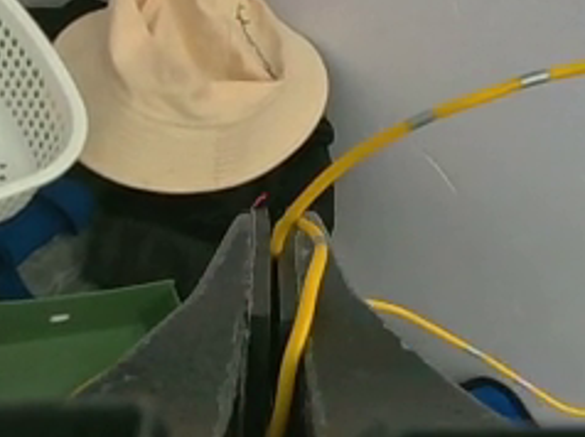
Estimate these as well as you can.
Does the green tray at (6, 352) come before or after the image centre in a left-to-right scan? Before.
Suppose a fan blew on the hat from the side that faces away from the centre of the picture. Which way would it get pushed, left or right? Right.
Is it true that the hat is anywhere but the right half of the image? Yes.
